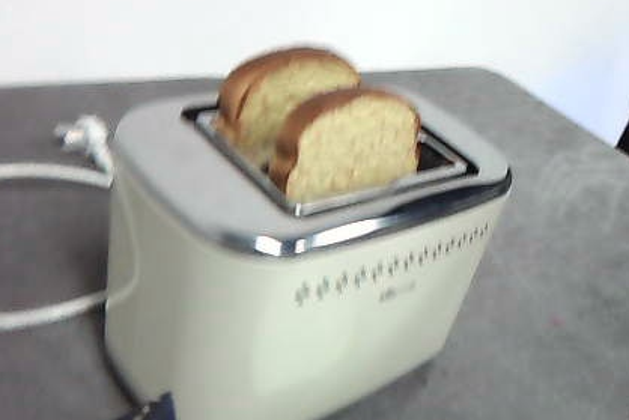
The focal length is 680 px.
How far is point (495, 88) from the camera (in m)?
1.157
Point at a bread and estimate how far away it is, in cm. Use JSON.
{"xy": [348, 140], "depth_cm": 39.3}
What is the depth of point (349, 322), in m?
0.414
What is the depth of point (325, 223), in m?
0.361
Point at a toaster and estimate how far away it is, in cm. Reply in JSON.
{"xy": [262, 306], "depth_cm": 35.6}
